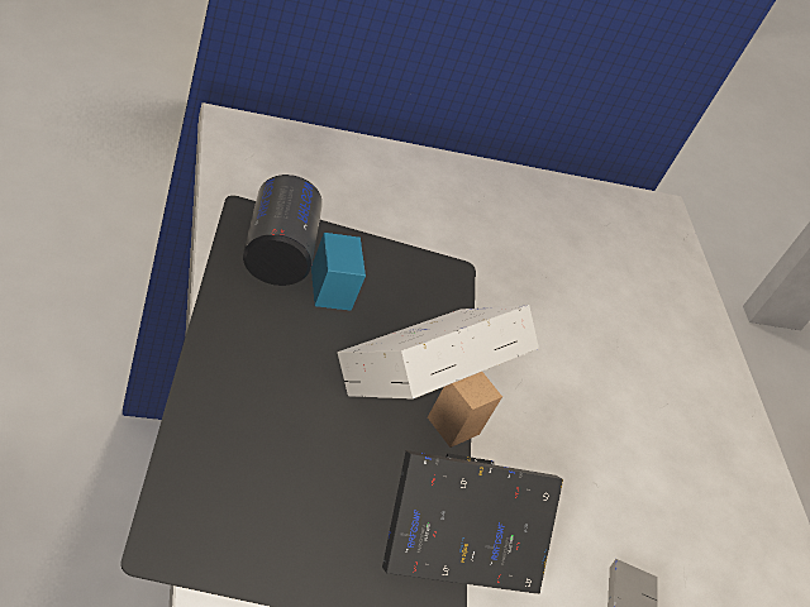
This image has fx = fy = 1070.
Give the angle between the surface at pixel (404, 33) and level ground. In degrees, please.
90°
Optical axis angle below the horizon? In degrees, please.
43°
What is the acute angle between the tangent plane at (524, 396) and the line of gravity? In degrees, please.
90°
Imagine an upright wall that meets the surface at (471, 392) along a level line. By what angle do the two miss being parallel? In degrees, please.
90°
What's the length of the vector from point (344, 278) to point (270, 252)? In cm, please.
8 centimetres
